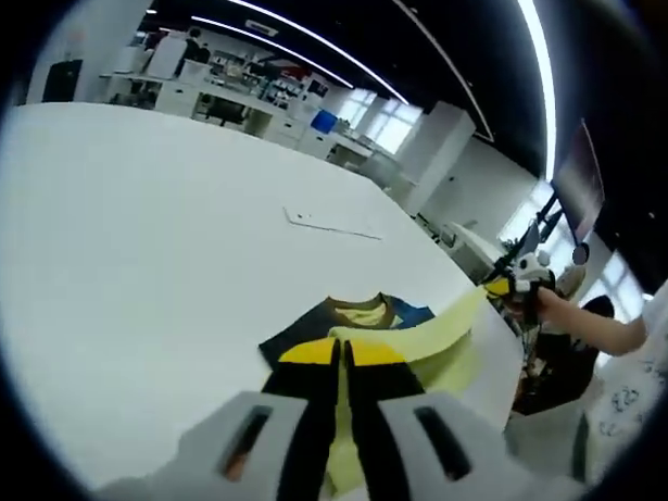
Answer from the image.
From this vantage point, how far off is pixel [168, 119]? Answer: 55.5 centimetres
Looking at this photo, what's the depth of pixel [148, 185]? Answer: 29.3 centimetres
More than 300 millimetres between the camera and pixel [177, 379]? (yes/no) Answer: No
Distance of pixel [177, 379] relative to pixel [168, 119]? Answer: 84.4 centimetres
